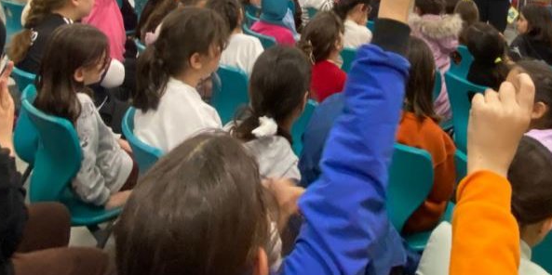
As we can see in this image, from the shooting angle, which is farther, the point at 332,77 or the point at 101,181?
the point at 332,77

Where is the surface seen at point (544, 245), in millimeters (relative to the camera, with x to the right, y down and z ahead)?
(738, 299, 1970)

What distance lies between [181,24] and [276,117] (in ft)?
2.17

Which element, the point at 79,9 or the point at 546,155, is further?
the point at 79,9

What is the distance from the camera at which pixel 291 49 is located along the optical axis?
2297 mm

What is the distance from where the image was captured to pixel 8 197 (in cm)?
175

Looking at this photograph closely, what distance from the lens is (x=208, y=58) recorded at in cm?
276

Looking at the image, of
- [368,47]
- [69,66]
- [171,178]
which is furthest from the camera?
[69,66]

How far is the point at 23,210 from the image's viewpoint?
1.82 meters

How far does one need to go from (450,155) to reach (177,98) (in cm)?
97

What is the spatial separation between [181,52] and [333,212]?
1.80 metres

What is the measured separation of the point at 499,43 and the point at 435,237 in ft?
7.11

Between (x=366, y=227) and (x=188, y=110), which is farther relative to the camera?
(x=188, y=110)

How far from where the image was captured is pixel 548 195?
5.19 ft

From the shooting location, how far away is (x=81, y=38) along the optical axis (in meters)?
2.54

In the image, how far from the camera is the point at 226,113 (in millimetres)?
3443

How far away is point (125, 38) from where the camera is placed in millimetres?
4448

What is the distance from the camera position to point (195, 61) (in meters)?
2.73

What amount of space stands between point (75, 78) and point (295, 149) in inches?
34.1

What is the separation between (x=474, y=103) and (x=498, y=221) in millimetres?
154

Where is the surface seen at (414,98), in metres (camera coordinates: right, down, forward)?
(0.49, -0.14, 2.56)

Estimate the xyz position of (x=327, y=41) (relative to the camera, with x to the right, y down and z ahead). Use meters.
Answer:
(0.24, -0.45, 3.40)

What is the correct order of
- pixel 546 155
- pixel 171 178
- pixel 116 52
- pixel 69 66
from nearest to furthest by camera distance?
pixel 171 178, pixel 546 155, pixel 69 66, pixel 116 52
